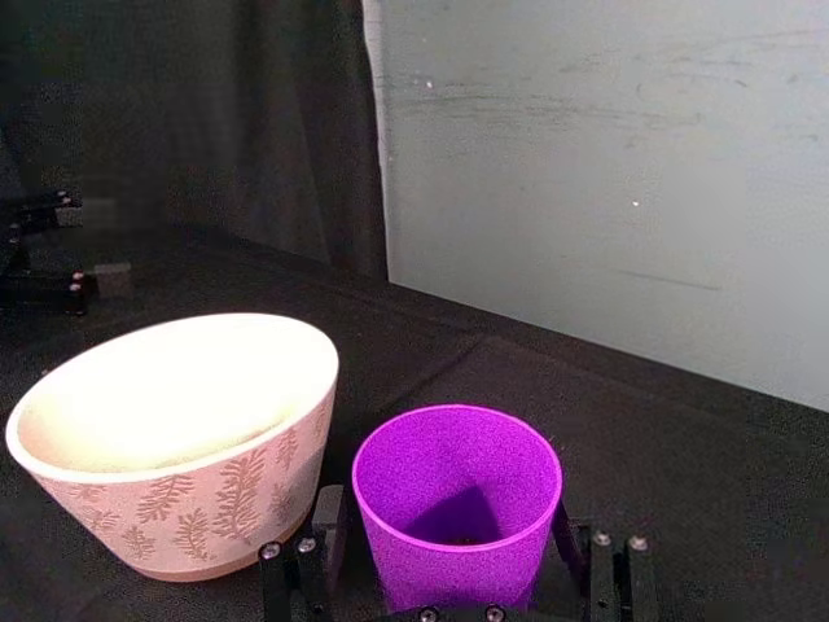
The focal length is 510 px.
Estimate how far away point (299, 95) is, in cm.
79.3
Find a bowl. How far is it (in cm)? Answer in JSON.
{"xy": [176, 437], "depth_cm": 28.0}
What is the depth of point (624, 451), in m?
0.286
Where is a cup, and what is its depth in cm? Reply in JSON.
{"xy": [459, 482], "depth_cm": 16.3}
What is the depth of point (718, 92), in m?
0.530
